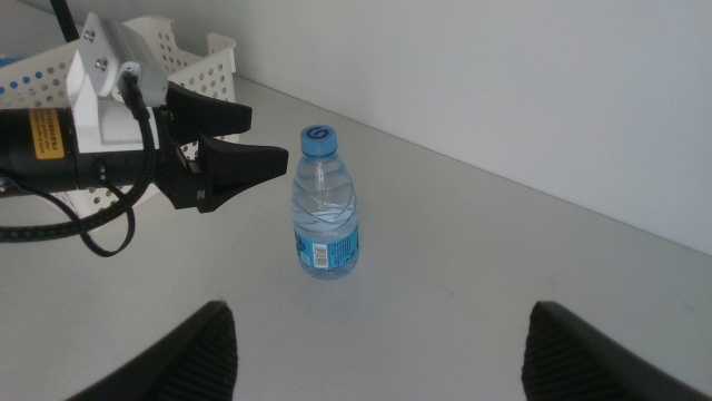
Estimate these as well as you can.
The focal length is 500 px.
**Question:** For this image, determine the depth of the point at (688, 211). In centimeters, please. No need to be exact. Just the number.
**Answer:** 54

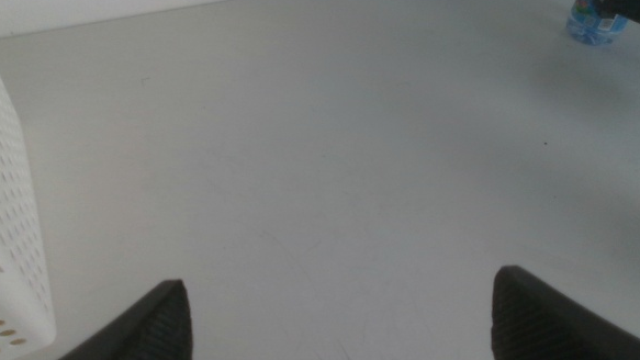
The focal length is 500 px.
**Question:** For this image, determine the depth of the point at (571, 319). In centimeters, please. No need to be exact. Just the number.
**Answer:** 9

